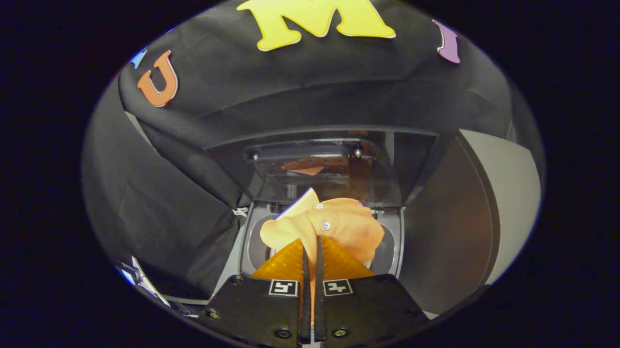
Prompt: Please report the distance between the lens and pixel (411, 159). Answer in centimetres. Format: JSON
Response: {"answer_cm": 18.7}

Prompt: distance from camera to pixel (388, 208) in centimetres? Format: JSON
Response: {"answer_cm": 30.3}

Prompt: Depth comparison between the orange garment @ (334, 226) and pixel (391, 169): which is farther? Format: JSON
Response: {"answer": "pixel (391, 169)"}

Prompt: The lid @ (315, 166): more than 51 centimeters from the lens or not? Format: JSON
Response: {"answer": false}

Prompt: How far off is pixel (188, 227) from whoever took this picture in centimetres? Format: JSON
Response: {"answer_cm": 75.6}

Prompt: How far away from the viewer does pixel (385, 255) sit in centimetres? Format: JSON
Response: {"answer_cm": 25.3}

